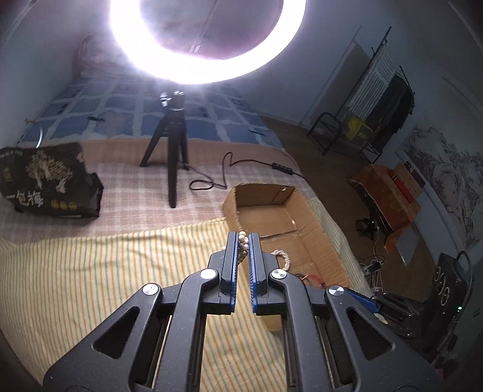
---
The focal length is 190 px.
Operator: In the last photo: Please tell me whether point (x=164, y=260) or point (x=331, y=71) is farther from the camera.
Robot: point (x=331, y=71)
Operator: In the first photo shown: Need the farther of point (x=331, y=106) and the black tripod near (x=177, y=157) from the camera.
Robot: point (x=331, y=106)
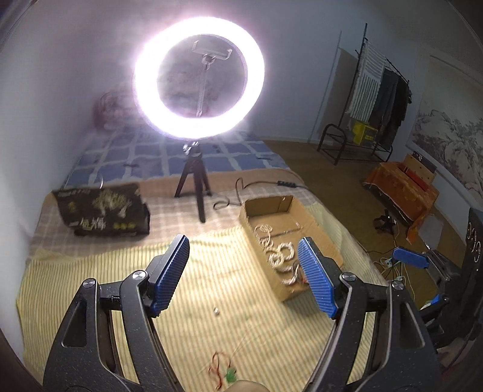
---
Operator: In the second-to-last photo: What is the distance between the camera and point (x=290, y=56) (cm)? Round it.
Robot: 137
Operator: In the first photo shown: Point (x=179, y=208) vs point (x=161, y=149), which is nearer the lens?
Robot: point (x=179, y=208)
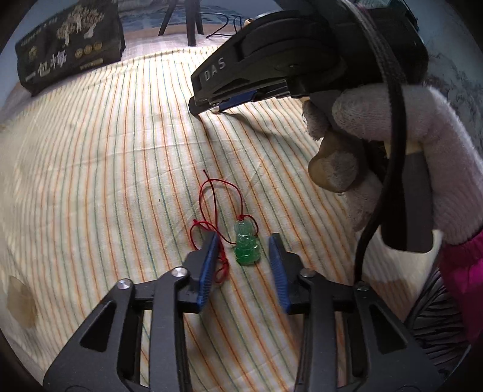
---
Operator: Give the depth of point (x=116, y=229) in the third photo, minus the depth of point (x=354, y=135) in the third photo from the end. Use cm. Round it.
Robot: -172
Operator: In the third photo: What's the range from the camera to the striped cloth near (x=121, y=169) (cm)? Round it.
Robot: 13
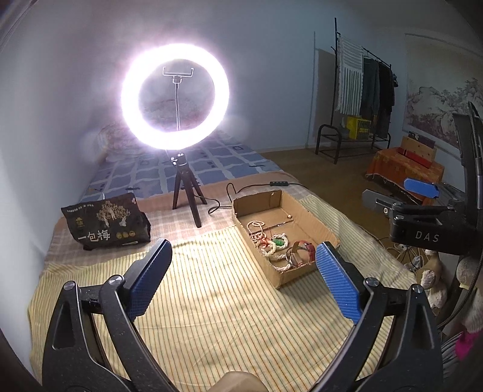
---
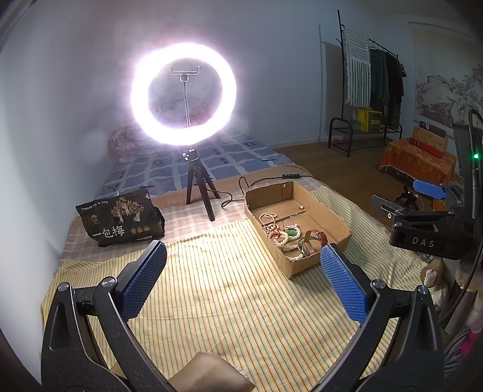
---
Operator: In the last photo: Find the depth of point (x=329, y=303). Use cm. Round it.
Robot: 27
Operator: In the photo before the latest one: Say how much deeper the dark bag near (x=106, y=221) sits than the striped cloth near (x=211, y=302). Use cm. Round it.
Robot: 7
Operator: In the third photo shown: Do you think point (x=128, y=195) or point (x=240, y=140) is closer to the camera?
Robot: point (x=128, y=195)
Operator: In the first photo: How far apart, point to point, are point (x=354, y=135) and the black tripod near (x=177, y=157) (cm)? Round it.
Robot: 217
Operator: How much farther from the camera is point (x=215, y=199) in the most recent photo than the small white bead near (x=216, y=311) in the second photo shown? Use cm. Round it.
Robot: 32
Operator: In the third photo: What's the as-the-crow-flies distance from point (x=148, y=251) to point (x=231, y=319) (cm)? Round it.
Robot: 7
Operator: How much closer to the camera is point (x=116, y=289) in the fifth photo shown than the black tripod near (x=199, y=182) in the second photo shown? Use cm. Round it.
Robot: 39
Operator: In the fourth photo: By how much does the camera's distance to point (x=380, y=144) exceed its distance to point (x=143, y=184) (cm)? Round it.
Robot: 185
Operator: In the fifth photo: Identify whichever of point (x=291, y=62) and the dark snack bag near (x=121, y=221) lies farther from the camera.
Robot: point (x=291, y=62)
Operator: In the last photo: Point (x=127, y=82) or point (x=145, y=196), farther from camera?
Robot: point (x=127, y=82)
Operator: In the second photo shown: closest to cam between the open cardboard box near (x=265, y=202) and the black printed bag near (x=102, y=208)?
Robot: black printed bag
